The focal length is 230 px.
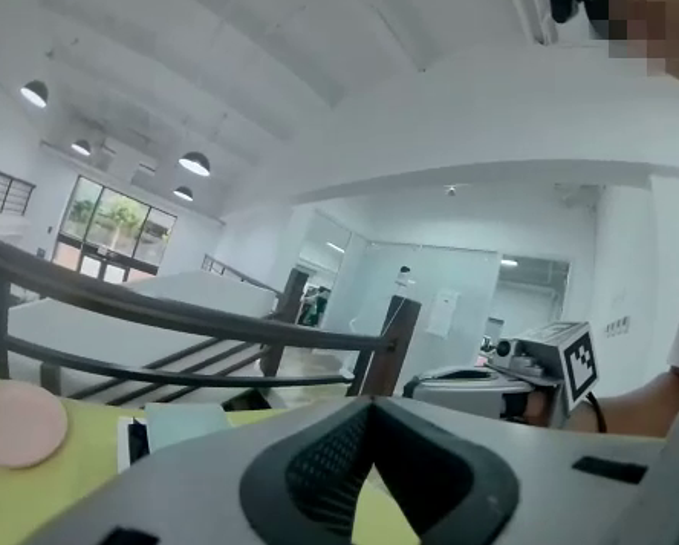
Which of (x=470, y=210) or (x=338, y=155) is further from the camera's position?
(x=470, y=210)

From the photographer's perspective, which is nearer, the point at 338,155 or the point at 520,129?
the point at 520,129

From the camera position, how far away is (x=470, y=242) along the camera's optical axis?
3.121 meters

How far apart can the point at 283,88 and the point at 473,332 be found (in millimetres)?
4621

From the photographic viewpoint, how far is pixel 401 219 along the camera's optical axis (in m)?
4.192

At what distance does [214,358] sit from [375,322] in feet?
8.773

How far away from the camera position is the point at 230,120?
403.2 centimetres

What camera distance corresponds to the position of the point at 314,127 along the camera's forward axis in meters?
3.339

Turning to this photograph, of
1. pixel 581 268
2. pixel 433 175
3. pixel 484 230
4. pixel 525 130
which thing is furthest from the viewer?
pixel 484 230

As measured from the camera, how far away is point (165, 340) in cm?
181.9

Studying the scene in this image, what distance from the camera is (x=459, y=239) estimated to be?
3.266 meters

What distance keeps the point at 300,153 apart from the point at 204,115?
107.77 inches

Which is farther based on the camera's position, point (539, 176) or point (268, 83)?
point (268, 83)

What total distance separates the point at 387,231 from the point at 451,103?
116.01 inches

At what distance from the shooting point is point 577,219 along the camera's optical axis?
6.723 ft

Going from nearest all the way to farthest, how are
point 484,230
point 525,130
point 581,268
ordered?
point 525,130
point 581,268
point 484,230

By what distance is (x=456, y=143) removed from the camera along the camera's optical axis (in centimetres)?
133.9

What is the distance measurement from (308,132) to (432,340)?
3814 mm

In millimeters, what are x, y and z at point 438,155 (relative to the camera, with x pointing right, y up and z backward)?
(672, 837, -1426)

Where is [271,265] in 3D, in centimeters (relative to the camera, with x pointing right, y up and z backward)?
(-107.3, 10.9, -363.0)

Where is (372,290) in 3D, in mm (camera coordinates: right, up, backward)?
(609, -331, -4268)

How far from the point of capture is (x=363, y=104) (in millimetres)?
2484

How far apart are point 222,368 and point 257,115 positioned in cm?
421.9
